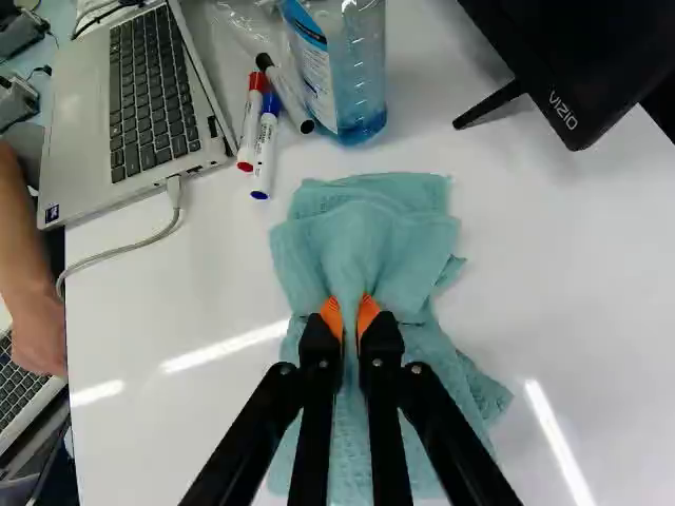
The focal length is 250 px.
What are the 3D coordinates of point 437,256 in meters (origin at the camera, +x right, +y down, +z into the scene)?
(0.067, -0.005, 0.189)

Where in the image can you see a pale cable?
[127,249]

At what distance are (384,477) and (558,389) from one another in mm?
169

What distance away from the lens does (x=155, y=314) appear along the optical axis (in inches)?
8.85

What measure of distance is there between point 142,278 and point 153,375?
0.090 metres

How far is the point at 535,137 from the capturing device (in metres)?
0.233

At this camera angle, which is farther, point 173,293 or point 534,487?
point 173,293

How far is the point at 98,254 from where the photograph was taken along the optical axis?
0.804 feet

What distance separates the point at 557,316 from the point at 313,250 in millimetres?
191

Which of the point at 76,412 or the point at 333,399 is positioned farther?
the point at 76,412

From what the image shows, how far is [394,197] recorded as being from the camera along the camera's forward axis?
20.2 centimetres

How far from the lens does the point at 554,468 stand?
16.5 centimetres

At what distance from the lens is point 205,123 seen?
0.266 m

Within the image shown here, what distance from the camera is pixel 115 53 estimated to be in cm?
31.6

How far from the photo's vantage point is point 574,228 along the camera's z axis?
20.7cm

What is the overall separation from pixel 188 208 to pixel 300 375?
0.718ft

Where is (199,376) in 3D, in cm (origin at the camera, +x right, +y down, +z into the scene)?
(-12.1, 9.4, 20.6)

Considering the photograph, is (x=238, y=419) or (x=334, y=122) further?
(x=334, y=122)
